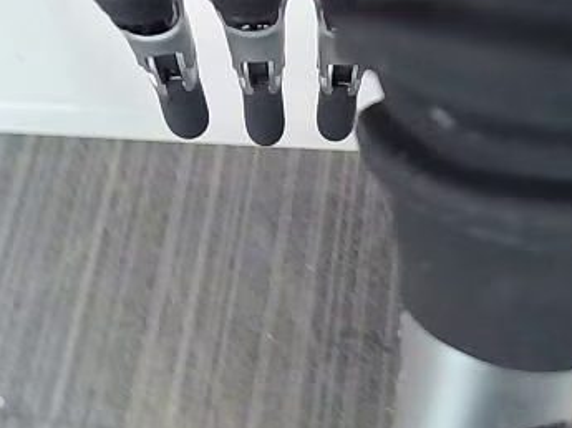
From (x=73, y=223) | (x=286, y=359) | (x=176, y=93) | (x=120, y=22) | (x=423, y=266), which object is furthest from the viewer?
(x=73, y=223)

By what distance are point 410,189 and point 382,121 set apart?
1.2cm

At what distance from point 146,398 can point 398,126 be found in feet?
2.26

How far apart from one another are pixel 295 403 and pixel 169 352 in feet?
0.59

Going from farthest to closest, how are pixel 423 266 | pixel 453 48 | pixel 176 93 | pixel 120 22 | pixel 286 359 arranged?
pixel 286 359 → pixel 176 93 → pixel 120 22 → pixel 423 266 → pixel 453 48

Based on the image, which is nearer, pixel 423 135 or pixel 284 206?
pixel 423 135

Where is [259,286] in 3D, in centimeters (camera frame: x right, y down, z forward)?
(-3.3, 9.5, 68.7)

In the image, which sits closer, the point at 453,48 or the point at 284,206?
the point at 453,48

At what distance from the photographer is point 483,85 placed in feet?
0.20

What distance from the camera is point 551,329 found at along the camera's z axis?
0.08 meters

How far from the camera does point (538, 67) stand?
57 mm

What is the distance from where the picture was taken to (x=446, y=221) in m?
0.07

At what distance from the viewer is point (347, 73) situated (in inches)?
6.58

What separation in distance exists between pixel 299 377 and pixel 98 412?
0.871 ft

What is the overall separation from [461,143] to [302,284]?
614 mm

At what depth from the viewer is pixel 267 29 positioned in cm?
14.1

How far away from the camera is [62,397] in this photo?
0.71 meters

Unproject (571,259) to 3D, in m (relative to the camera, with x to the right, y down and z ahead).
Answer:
(0.041, 0.007, 0.069)

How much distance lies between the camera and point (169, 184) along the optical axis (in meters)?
0.75

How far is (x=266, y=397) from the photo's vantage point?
654 millimetres

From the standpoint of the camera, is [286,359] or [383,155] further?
[286,359]

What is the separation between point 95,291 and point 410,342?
70.6cm

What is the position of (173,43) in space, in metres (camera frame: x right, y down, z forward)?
(-0.029, -0.045, 0.135)
